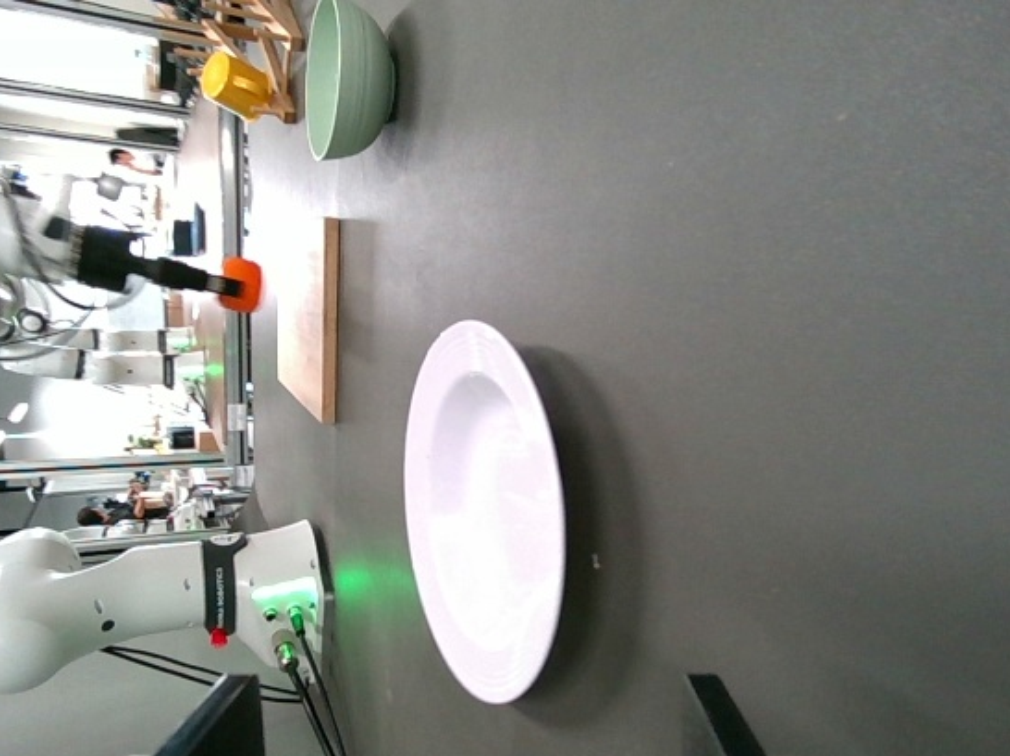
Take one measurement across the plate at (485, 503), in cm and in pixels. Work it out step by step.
Real size ≈ 21.0 cm
Edges: (484, 324), (484, 699)
Size in pixels = 699 - 324 = 375 px
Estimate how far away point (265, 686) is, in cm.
101.8
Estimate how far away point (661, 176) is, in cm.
30.6
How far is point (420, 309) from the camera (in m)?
0.576
